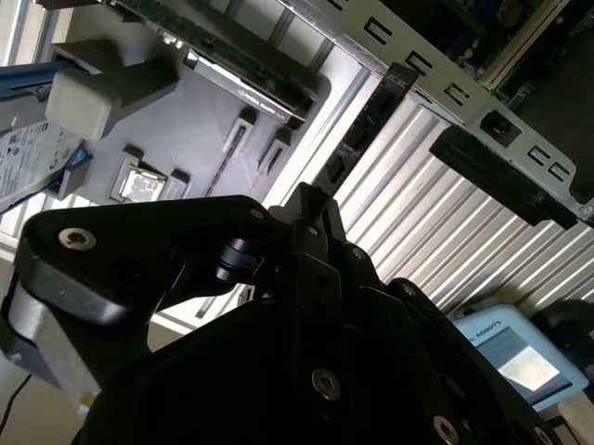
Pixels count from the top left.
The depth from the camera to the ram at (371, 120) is 137 millimeters.
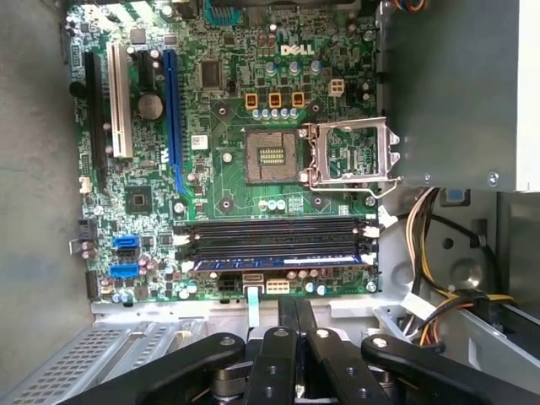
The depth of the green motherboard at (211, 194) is 274 millimeters.
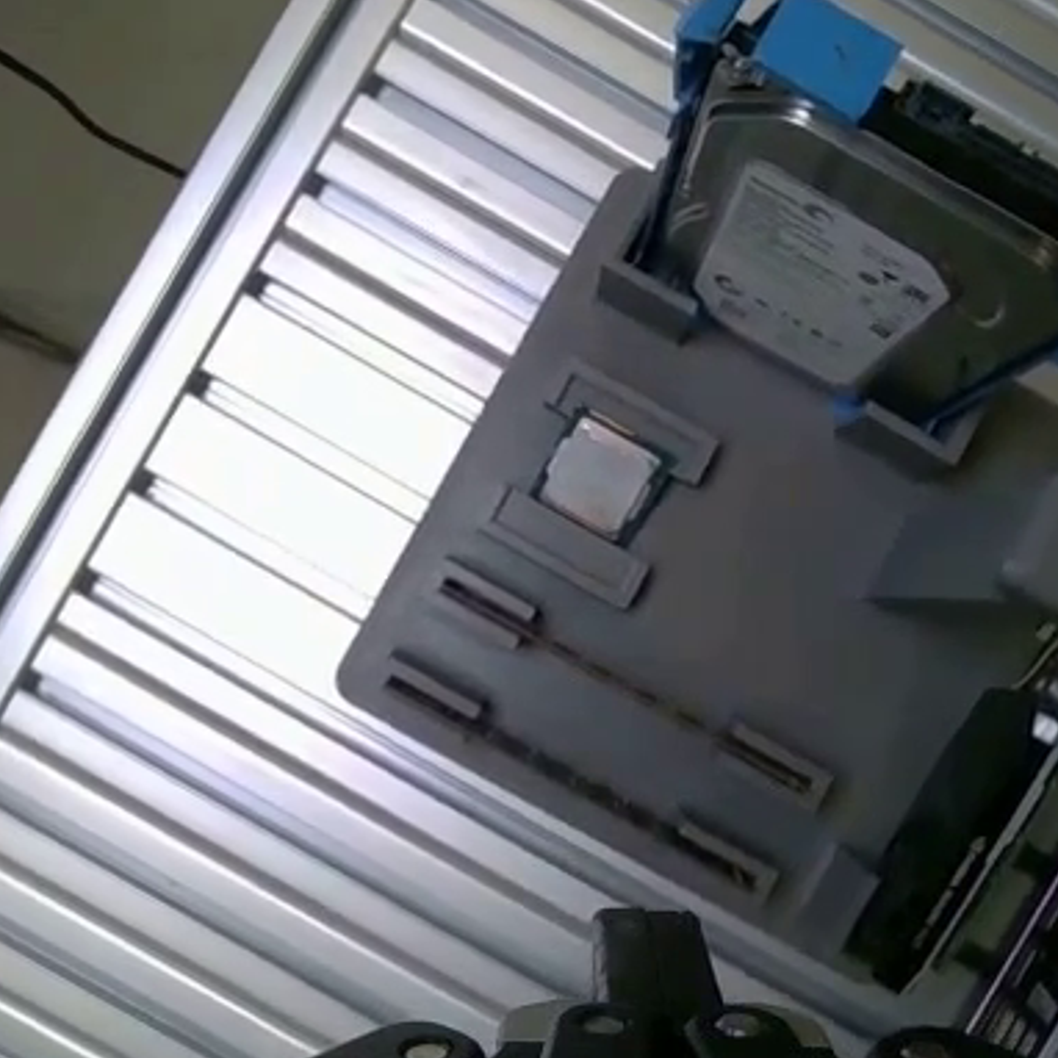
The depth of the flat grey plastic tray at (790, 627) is 369 millimeters.
